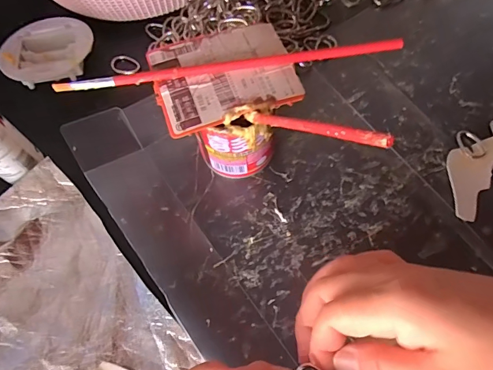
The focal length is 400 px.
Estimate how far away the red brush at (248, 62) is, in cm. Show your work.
Opposite edges: (53, 90), (403, 44)
Real size across the view ≈ 25.8 cm
Size in pixels = √((403 − 53)² + (90 − 44)²) = 353 px
Depth = focal length × real size / size in pixels = 400 × 25.8 / 353 = 29.2 cm
